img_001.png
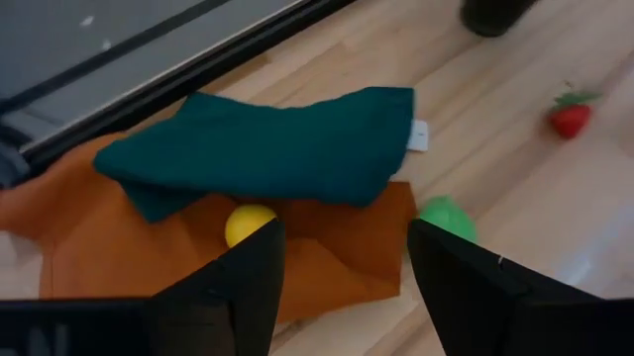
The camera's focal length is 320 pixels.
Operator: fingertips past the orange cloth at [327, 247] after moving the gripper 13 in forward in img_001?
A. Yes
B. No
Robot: A. Yes
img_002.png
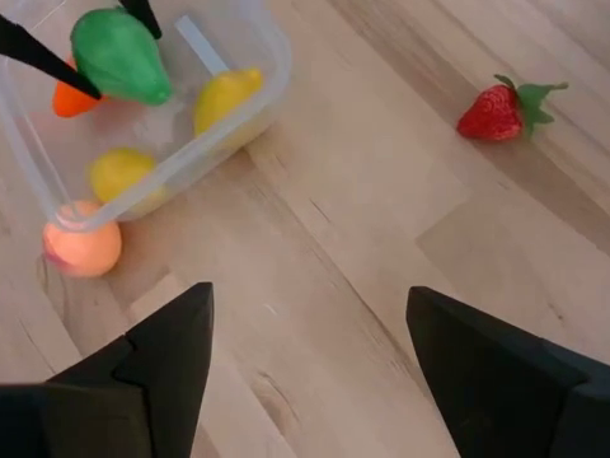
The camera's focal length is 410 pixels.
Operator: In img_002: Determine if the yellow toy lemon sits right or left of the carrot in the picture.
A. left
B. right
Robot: B. right
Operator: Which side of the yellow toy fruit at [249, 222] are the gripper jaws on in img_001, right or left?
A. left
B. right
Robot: B. right
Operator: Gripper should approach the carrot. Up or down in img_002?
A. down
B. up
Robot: B. up
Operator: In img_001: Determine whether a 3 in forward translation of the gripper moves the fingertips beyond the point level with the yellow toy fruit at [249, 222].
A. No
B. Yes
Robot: A. No
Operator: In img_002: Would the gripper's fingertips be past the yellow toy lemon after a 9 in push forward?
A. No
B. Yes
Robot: B. Yes
